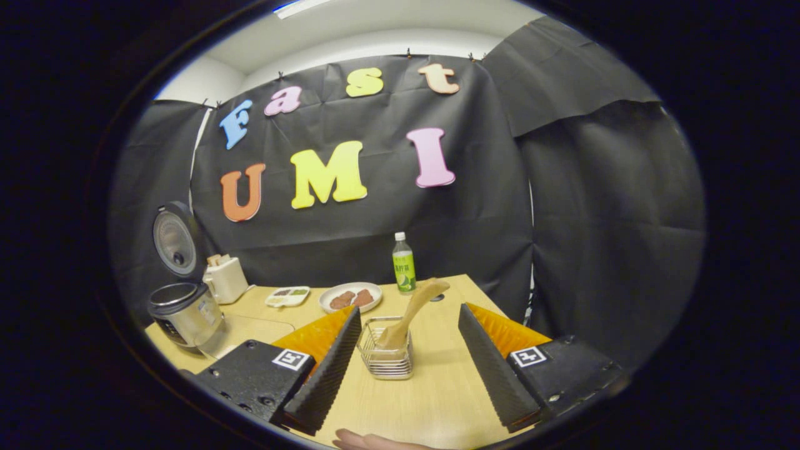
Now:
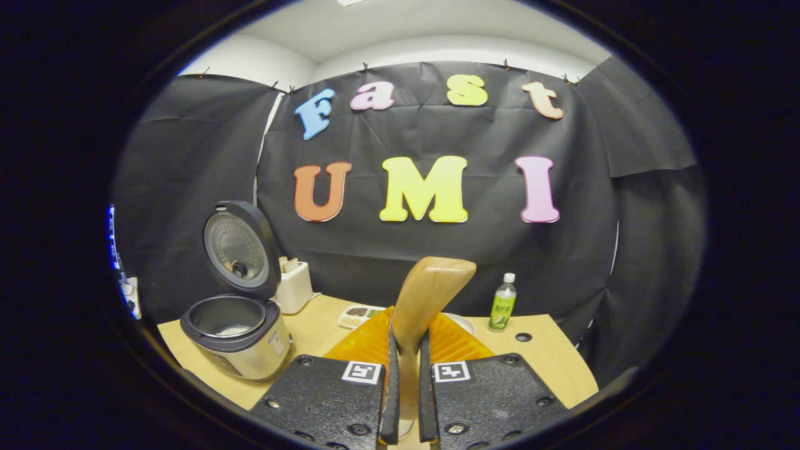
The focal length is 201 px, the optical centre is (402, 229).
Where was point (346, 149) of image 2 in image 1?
[261, 152]
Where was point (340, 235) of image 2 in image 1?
[263, 229]
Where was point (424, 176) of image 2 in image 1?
[325, 163]
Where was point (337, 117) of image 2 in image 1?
[254, 124]
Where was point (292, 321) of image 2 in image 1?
[230, 308]
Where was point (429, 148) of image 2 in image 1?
[329, 138]
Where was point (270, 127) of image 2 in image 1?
[200, 142]
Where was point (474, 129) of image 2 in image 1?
[369, 115]
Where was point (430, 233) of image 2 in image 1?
[337, 213]
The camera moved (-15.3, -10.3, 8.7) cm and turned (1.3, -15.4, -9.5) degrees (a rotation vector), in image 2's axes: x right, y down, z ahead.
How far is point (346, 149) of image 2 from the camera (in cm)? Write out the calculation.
Same point in image 1: (261, 152)
Lens distortion: too large to triangulate
Depth by eye ≈ 86.0 cm
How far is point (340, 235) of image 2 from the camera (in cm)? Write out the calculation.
Same point in image 1: (263, 229)
Lens distortion: too large to triangulate
Depth by eye ≈ 85.2 cm
